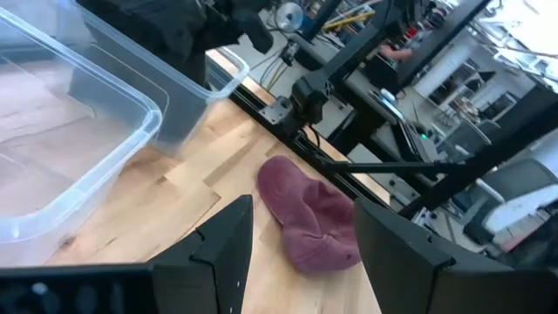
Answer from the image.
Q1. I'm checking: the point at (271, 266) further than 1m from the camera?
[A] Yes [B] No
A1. [B] No

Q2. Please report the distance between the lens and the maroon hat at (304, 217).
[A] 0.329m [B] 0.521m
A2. [B] 0.521m

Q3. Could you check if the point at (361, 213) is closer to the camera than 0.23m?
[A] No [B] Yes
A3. [B] Yes

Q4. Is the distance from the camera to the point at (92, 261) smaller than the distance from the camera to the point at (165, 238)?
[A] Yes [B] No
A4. [A] Yes

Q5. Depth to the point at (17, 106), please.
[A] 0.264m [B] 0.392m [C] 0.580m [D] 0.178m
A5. [B] 0.392m

